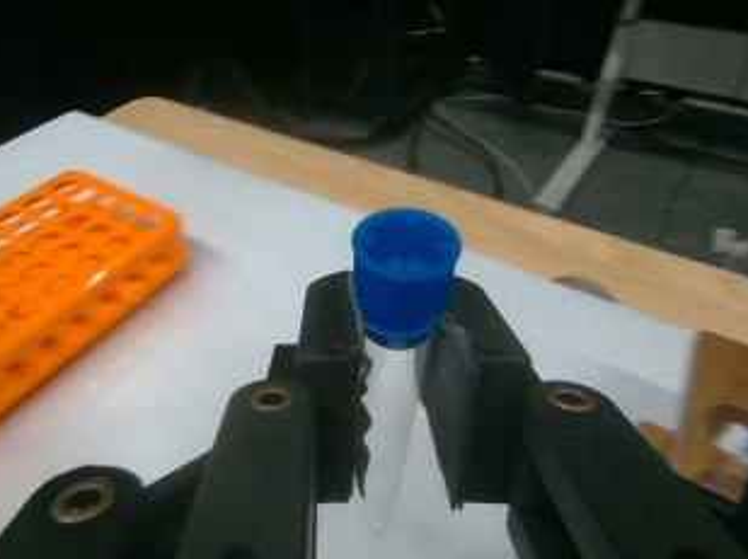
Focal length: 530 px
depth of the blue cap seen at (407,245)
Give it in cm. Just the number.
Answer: 7.4
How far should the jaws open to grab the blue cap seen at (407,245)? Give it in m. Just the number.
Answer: 0.013
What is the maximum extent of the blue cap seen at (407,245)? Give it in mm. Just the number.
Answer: 19
